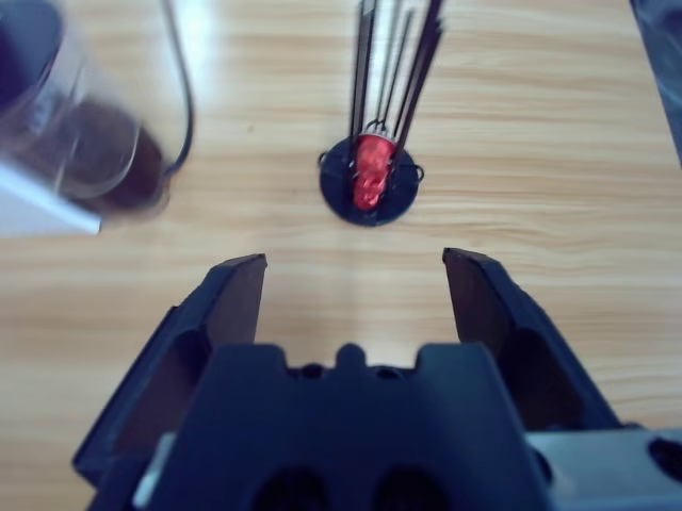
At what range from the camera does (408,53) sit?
0.405 meters

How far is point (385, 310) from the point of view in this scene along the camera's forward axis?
12.89 inches

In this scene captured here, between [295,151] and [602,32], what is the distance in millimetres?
477

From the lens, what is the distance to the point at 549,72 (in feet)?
1.350

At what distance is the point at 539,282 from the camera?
0.343 meters

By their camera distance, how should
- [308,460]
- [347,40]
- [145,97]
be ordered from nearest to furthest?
[308,460] < [145,97] < [347,40]

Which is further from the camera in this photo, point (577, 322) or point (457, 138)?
point (457, 138)

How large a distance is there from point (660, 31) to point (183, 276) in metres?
0.736

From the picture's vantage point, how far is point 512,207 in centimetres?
36.3

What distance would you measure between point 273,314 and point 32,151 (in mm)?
217

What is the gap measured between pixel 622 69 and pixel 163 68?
1.986 feet

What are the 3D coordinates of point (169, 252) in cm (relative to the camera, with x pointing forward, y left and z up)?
(33.0, 18.8, 1.9)

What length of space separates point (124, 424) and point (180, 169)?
35.7cm

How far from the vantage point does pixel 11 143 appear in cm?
19.3

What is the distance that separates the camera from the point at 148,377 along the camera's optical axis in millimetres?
66

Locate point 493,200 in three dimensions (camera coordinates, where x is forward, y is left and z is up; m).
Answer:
(0.363, -0.165, 0.081)

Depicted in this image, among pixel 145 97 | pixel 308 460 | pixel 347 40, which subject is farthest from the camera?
pixel 347 40

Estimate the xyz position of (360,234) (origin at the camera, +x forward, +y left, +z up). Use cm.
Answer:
(34.5, -1.1, 4.0)

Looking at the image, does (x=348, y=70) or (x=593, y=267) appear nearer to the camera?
(x=593, y=267)

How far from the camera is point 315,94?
15.10 inches

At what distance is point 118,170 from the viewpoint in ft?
0.877

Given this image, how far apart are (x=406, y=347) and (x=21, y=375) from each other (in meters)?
0.377

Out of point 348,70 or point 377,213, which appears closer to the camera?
point 377,213
